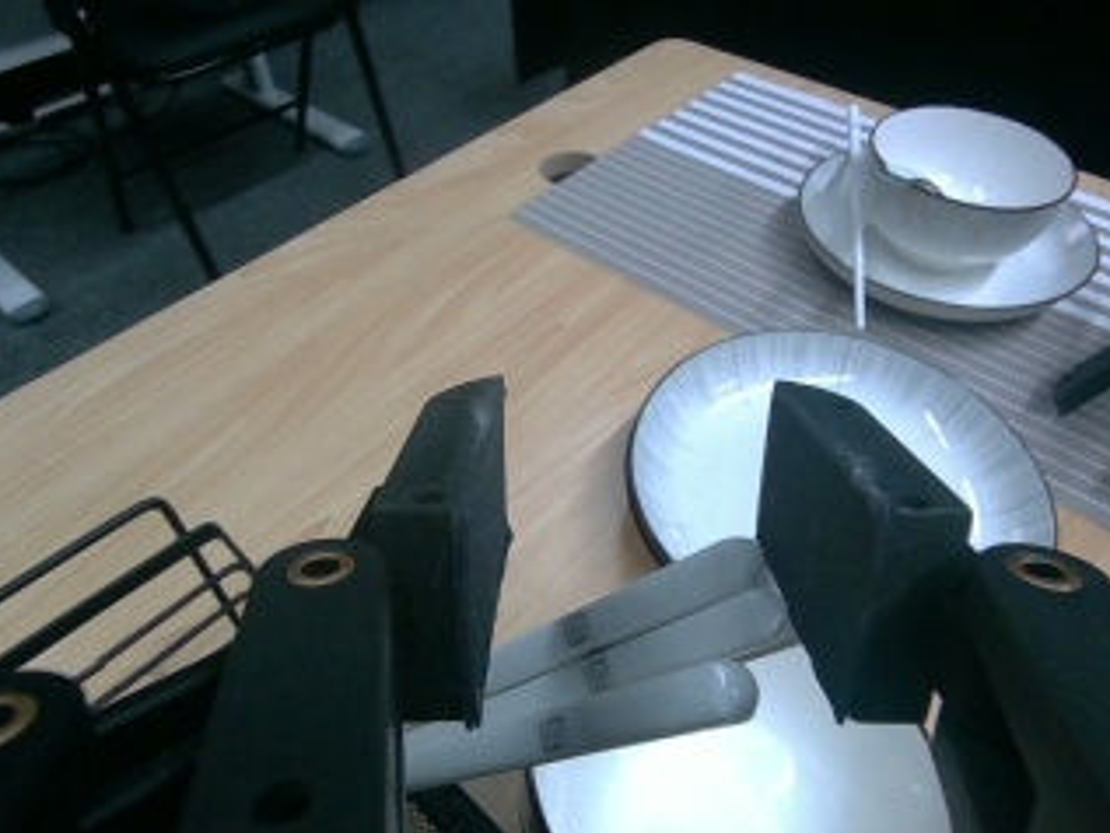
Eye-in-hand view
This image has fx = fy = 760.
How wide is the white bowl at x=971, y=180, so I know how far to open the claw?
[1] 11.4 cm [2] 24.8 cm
1
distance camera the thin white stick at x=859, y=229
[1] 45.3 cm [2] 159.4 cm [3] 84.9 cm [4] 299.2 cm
1
